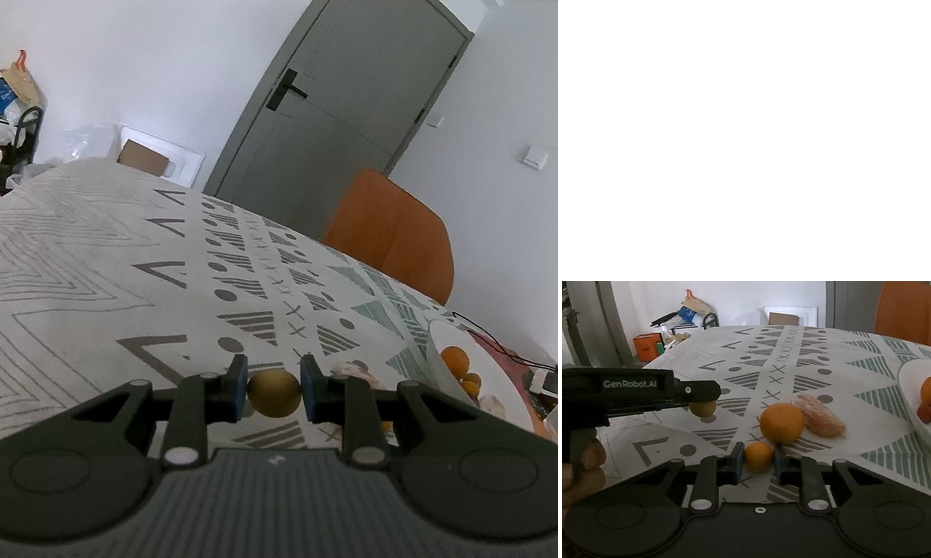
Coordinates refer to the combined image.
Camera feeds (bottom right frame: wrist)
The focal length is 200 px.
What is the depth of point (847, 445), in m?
0.17
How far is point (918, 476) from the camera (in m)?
0.12
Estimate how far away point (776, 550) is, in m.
0.04
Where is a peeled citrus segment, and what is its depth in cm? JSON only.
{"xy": [820, 419], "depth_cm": 17.8}
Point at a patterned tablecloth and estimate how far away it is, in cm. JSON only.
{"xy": [808, 356], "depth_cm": 30.0}
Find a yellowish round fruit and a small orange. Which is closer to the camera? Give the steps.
Yellowish round fruit: at (702, 408), depth ≈ 17.9 cm
Small orange: at (759, 456), depth ≈ 12.0 cm
Comparison: 12.0 < 17.9
Closer to the camera: small orange
